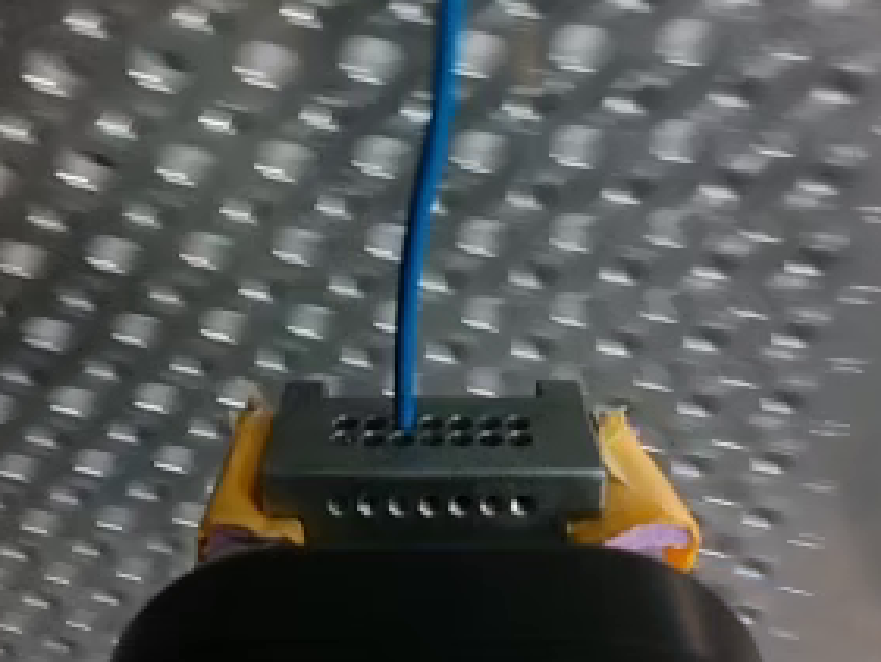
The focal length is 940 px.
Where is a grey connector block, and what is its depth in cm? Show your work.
Position in the image: (487, 478)
Edge pixels: (264, 465), (599, 461)
Apparent span = sqrt((599 - 264)^2 + (465 - 461)^2) = 335 px
Physical span ≈ 4.1 cm
Depth = focal length * physical span / apparent span = 940 * 4.1 / 335 = 11.5 cm
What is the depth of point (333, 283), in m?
0.209
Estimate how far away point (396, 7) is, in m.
0.175
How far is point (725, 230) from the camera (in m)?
0.202
